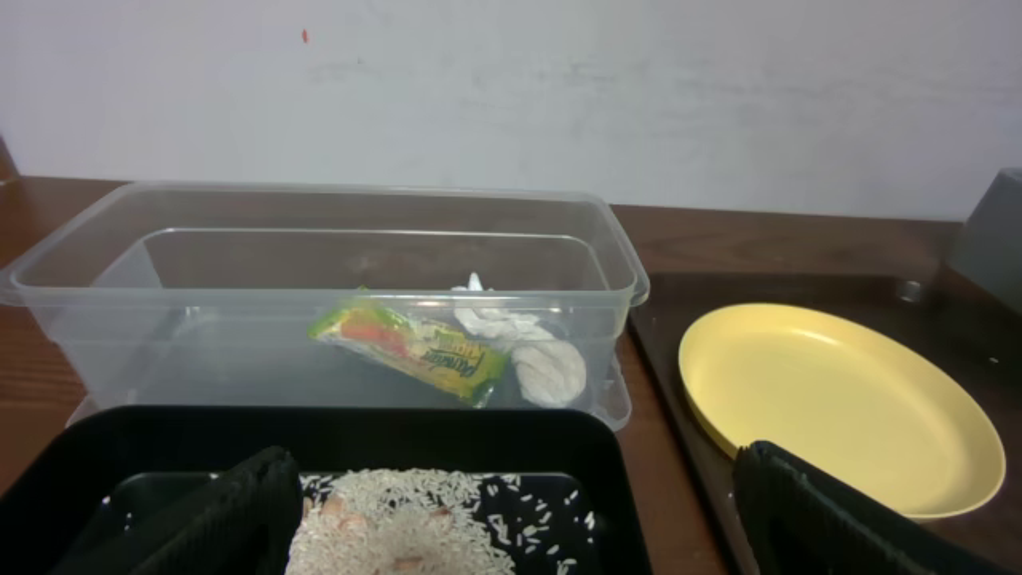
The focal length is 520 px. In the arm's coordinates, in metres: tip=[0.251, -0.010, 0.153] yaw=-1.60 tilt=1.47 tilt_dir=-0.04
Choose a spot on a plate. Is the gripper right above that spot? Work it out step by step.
Plate: pixel (804, 382)
Going straight down, the gripper lands: below the image
Offset right in the image ≈ 0.214 m
Offset up in the image ≈ 0.206 m
Image right, in the arm's axes = (cos(yaw), sin(yaw)) = (cos(-1.60), sin(-1.60)) = (-0.029, -1.000)
Image up, in the arm's axes = (-sin(yaw), cos(yaw)) = (1.000, -0.029)
Move = offset right · image right + offset up · image up = 0.214 · (-0.029, -1.000) + 0.206 · (1.000, -0.029) = (0.200, -0.220) m
New position = tip + move = (0.251, -0.010) + (0.200, -0.220) = (0.451, -0.230) m
Distance to move = √(0.200² + (-0.220)²) = 0.297 m
Lined up (within 0.02 m)? 0.297 ≥ 0.02, so no
